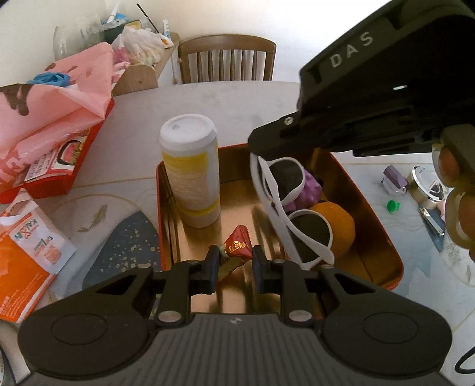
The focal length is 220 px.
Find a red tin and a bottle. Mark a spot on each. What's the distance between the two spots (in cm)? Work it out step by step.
Red tin: pixel (383, 237), depth: about 16.1 cm
Bottle: pixel (190, 169), depth: about 16.0 cm
Gap in the image plane: about 17.1 cm
Depth gap = 16.1 - 16.0 = 0.1 cm
Distance = sqrt(gap in the image plane^2 + depth gap^2) = sqrt(17.1^2 + 0.1^2) = 17.1 cm
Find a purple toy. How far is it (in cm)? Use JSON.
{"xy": [312, 184], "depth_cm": 20.9}
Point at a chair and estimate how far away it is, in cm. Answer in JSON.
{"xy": [227, 43], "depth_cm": 84.9}
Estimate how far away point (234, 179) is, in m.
0.265
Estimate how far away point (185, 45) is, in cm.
80.2
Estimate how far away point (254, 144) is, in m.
0.140
